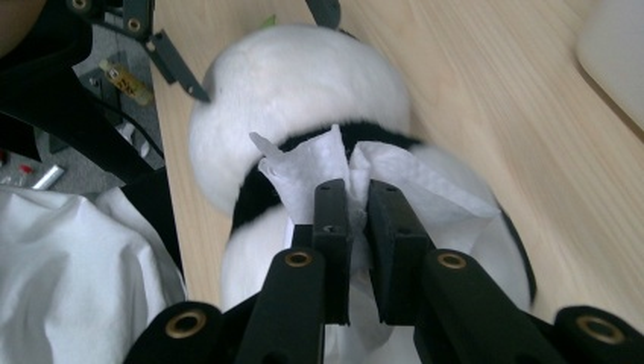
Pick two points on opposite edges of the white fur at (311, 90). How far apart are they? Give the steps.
Physical size ≈ 11.7 cm
Edges: (190, 147), (382, 58)
Apparent size = √((382 − 190)² + (147 − 58)²) = 212 px
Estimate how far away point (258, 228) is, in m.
0.121
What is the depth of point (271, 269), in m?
0.065
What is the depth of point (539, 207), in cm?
22.2
